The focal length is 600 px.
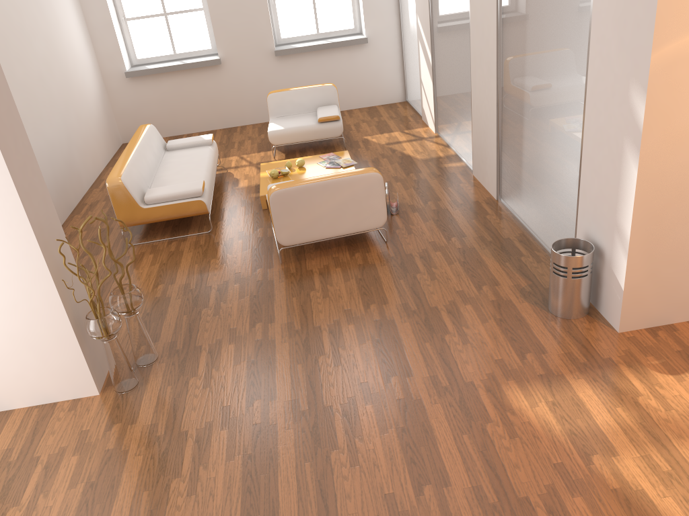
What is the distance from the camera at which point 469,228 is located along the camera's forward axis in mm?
5029

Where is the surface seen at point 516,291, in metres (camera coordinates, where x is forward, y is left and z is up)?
(4.10, -1.18, -0.23)

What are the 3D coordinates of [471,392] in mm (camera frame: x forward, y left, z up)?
(3268, -695, -739)

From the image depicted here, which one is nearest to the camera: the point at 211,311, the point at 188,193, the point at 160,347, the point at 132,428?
the point at 132,428

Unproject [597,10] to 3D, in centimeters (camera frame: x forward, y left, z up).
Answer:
(322, -137, 134)

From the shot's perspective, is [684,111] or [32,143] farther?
[32,143]

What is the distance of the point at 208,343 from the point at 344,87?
19.1 feet

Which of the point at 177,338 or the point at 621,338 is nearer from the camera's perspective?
the point at 621,338

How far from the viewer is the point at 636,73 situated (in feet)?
9.72

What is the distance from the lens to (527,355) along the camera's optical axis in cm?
348

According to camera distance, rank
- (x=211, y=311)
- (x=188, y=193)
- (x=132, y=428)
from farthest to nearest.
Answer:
(x=188, y=193) > (x=211, y=311) > (x=132, y=428)

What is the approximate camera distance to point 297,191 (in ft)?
15.0

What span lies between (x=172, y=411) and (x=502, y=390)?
6.11ft

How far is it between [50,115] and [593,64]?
17.9 feet

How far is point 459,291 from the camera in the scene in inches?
164

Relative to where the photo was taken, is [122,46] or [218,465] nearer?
[218,465]

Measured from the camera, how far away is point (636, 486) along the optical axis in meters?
2.62

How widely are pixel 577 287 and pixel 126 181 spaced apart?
388 centimetres

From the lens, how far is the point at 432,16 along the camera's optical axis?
6.75m

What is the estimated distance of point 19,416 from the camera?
3.55m

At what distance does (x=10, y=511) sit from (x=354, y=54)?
7.32m

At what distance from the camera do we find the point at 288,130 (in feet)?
23.6

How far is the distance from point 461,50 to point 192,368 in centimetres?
405
